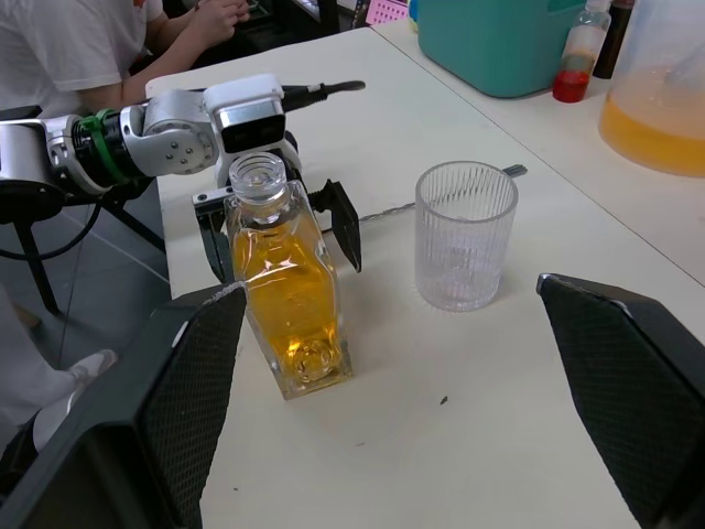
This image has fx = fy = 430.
<question>Distance of the surface at (279, 151) from the lens?</question>
<answer>Roughly 28.7 centimetres.</answer>
<question>Which of the surface at (599, 308) and the person at pixel (66, 54) is the camera farther from?</question>
<answer>The person at pixel (66, 54).</answer>
<question>checking depth order, the surface at (626, 305) or the surface at (387, 321) nearer the camera?</question>
<answer>The surface at (626, 305).</answer>
<question>Please determine whether the surface at (592, 130) is closer to the camera than the surface at (173, 142). Return a boolean.</question>
<answer>False</answer>
